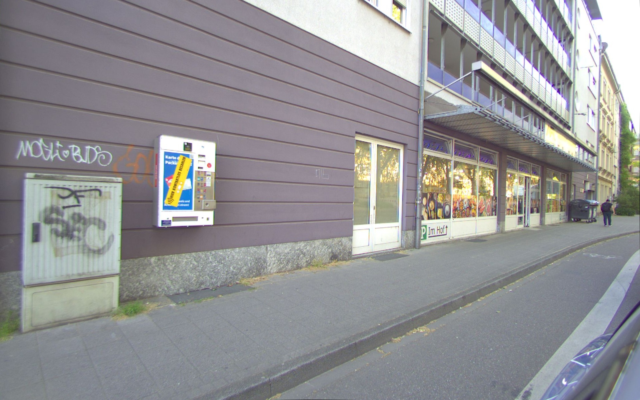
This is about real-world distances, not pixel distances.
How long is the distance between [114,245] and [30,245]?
2.19 feet

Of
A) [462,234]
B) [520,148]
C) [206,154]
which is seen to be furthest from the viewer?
[520,148]

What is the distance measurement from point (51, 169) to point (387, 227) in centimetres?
614

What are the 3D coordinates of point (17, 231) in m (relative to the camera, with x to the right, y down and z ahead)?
(-2.84, 0.32, 3.14)

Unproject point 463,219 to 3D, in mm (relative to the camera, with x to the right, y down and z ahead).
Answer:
(4616, 697, 10349)

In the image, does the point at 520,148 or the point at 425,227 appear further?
the point at 520,148

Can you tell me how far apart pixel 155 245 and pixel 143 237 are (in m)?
0.17

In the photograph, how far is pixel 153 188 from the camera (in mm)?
3987

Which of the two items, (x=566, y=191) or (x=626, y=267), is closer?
(x=626, y=267)

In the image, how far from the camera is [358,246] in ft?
22.4

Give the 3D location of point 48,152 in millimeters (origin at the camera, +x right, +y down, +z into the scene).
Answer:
(-2659, -418, 3291)

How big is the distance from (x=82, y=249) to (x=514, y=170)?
1480 cm

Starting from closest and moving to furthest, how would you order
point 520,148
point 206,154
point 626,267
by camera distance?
1. point 206,154
2. point 626,267
3. point 520,148

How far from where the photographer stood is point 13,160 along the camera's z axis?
313 cm

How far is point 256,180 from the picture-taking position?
4.97m

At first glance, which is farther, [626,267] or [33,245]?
[626,267]

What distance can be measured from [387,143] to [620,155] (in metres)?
50.2

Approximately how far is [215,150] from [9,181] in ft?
6.59

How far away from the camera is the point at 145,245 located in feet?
12.9

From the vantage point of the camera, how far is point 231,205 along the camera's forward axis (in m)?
4.71

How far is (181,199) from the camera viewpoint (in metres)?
3.95

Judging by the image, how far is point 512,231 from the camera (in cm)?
1255

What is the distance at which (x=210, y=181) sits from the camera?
4.16m
